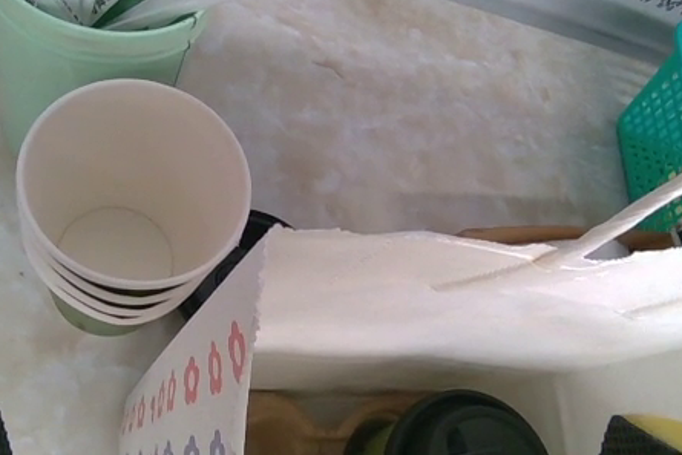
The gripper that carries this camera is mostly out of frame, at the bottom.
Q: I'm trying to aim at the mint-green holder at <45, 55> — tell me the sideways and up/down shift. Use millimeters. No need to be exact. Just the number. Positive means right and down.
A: [-114, -21]
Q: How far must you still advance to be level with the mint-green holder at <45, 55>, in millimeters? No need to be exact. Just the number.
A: 199
